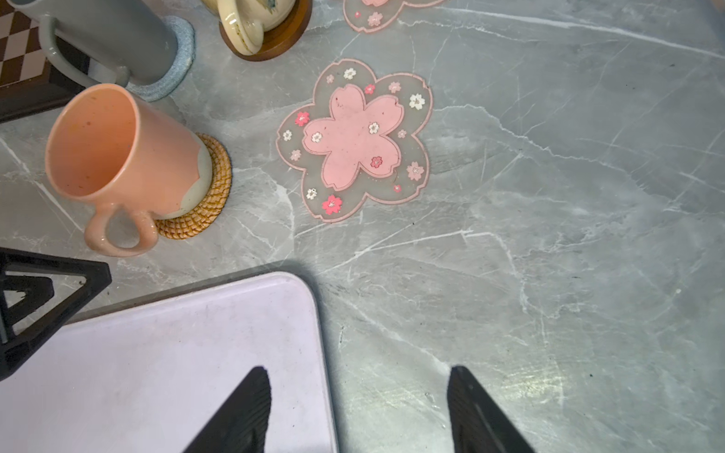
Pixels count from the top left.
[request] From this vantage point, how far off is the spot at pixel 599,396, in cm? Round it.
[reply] about 22 cm
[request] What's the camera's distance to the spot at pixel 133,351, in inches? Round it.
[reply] about 12 in
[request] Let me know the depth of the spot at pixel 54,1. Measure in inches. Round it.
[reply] about 10 in
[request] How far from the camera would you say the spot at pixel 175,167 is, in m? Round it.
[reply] about 0.26 m
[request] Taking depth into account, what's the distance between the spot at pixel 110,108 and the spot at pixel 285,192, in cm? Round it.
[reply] about 16 cm
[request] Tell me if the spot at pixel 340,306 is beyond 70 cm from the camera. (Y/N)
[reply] N
